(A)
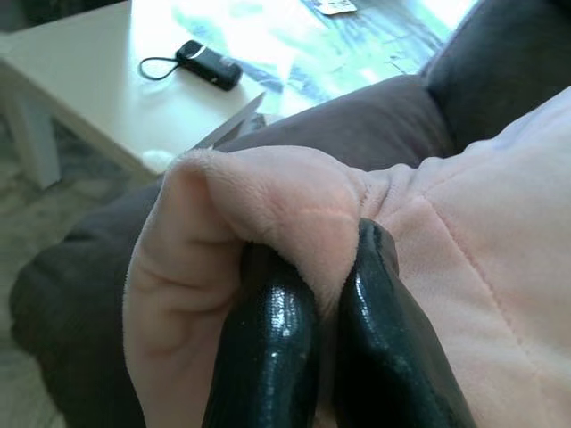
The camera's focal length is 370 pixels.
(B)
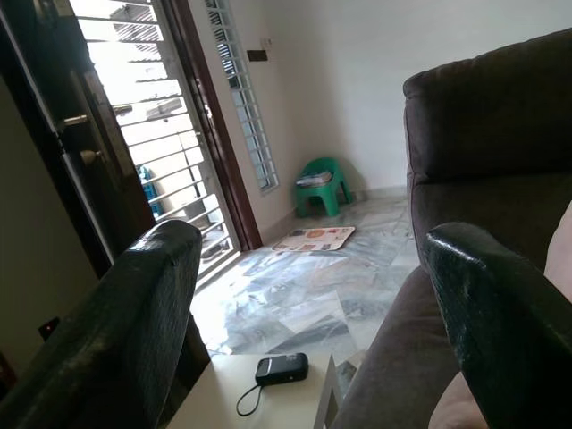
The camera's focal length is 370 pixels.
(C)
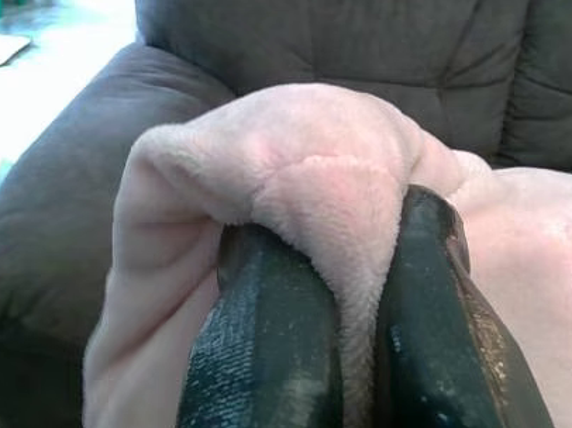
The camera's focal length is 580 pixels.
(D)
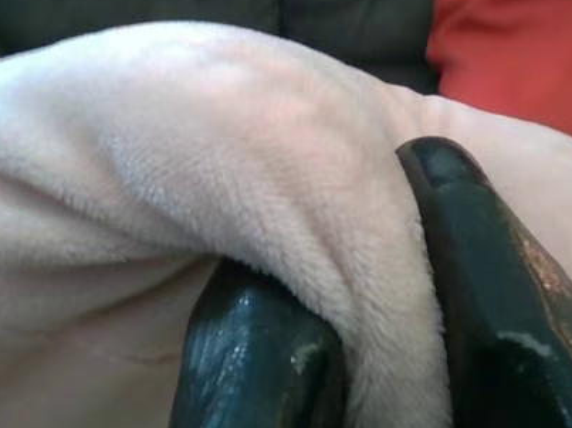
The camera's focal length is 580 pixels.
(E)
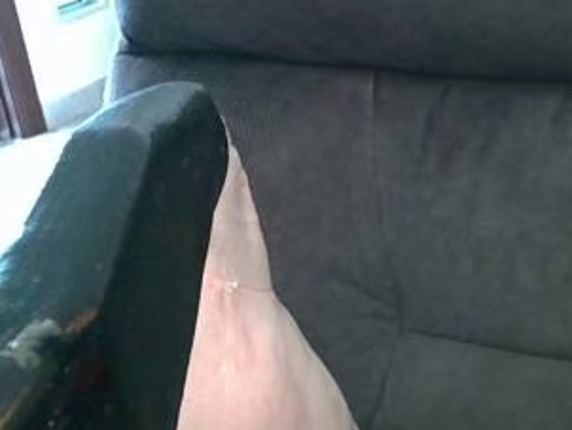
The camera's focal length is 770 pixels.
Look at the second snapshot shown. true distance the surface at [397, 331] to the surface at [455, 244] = 0.51 m
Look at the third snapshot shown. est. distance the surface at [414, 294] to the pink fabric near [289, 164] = 0.02 m
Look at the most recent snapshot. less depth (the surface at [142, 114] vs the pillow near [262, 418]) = The surface at [142, 114]
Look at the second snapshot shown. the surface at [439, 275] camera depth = 0.09 m
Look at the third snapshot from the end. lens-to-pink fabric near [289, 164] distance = 0.07 m
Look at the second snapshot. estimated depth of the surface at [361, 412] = 0.42 m
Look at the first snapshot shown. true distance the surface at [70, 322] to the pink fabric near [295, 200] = 0.22 m
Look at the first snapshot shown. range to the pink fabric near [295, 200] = 0.07 m
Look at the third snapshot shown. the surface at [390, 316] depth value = 0.06 m
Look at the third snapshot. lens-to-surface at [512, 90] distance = 0.99 m
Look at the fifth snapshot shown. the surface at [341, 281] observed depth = 0.58 m
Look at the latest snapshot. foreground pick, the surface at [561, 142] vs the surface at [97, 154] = The surface at [97, 154]
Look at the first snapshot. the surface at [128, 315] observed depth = 0.10 m
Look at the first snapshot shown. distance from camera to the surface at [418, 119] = 0.49 m
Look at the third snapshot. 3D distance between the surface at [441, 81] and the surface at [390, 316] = 0.96 m
